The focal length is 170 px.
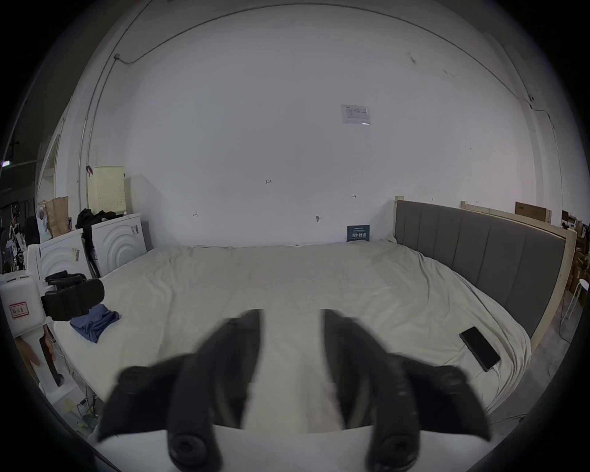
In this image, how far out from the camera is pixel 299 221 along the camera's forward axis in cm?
124.7

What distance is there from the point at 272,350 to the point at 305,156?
3.757ft

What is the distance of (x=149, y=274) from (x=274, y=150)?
1.124 metres

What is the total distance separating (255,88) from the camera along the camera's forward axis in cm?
100.4

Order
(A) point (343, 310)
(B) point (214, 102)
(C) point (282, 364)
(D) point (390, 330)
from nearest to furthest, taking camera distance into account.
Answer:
1. (C) point (282, 364)
2. (D) point (390, 330)
3. (A) point (343, 310)
4. (B) point (214, 102)

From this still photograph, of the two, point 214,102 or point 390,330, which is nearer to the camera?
point 390,330

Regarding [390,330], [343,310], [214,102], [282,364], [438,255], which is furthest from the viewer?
[214,102]

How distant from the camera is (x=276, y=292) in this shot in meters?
0.624

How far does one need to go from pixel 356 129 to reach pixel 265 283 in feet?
3.900

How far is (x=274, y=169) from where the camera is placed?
1167 mm

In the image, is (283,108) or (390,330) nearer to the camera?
(390,330)

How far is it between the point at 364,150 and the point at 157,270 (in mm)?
1551

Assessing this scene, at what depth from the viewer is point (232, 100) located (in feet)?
3.390

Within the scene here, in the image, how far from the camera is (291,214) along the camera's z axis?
1.237 m

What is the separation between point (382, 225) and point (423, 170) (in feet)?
1.985

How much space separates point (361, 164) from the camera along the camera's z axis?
1.132m

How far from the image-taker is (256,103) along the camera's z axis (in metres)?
1.040

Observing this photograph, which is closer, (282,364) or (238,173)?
(282,364)

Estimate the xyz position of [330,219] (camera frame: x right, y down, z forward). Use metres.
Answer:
(0.257, -0.123, 1.236)

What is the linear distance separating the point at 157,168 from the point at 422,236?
2.062 meters

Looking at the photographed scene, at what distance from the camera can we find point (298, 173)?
116.9cm

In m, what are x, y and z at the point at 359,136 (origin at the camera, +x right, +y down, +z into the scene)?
(0.467, -0.724, 1.081)

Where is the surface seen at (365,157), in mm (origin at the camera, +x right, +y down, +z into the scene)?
(510, -573, 1117)
